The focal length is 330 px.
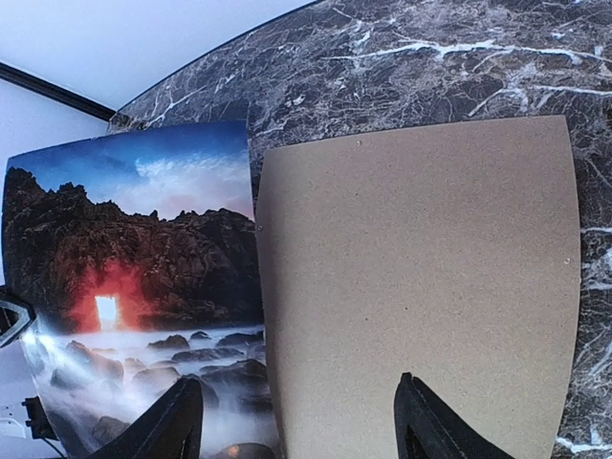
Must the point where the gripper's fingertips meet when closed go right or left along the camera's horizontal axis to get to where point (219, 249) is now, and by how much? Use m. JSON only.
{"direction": "left", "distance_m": 0.069}

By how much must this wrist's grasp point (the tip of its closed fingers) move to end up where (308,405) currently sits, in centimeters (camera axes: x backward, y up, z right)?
(-17.7, -10.9, 1.0)

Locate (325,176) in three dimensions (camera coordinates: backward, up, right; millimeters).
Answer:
(-312, 52, 27)

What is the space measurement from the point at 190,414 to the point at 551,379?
23.1 cm

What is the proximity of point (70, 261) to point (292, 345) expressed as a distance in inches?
8.88

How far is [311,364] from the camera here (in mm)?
279

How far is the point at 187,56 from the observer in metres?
0.554

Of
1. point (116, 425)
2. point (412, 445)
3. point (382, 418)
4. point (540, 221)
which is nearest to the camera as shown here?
point (412, 445)

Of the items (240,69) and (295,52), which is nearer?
(295,52)

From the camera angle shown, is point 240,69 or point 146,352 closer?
point 146,352

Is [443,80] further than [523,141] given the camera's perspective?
Yes

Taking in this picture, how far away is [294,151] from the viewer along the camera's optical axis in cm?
34.2

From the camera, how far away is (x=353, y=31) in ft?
1.095

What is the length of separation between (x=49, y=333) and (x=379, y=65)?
1.420ft

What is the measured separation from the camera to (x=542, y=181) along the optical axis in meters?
0.197

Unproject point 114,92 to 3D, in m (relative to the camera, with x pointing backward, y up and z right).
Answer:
(-0.683, 0.345, -0.459)

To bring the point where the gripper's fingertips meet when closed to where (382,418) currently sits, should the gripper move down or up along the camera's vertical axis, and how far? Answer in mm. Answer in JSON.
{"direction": "down", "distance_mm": 101}

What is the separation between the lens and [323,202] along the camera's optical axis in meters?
0.308

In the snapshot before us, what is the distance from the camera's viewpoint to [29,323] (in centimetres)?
24.8

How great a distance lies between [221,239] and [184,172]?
0.226 ft

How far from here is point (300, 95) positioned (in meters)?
0.358

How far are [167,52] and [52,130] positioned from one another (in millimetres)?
423

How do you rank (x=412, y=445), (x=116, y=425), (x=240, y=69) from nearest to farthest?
(x=412, y=445) < (x=116, y=425) < (x=240, y=69)

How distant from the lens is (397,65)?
291 millimetres

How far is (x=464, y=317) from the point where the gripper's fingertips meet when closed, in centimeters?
17.4

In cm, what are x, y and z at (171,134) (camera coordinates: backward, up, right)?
(-27.4, 8.7, -11.4)

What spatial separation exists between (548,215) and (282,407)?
28.5 centimetres
